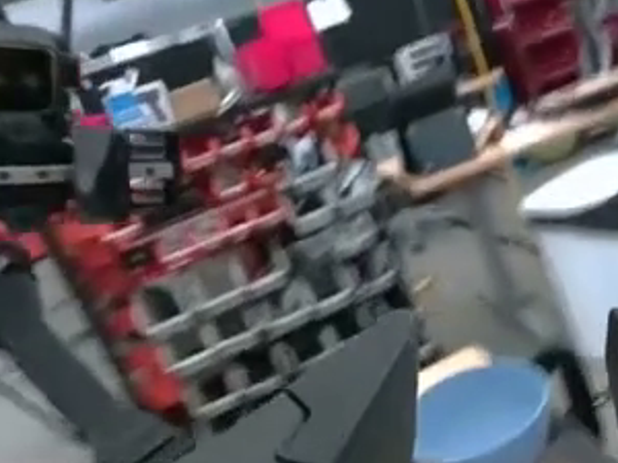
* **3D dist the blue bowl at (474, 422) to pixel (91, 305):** 7.1 feet
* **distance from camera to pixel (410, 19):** 14.7 feet
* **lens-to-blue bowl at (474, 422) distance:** 2.2 feet
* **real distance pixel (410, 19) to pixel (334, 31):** 1.7 feet
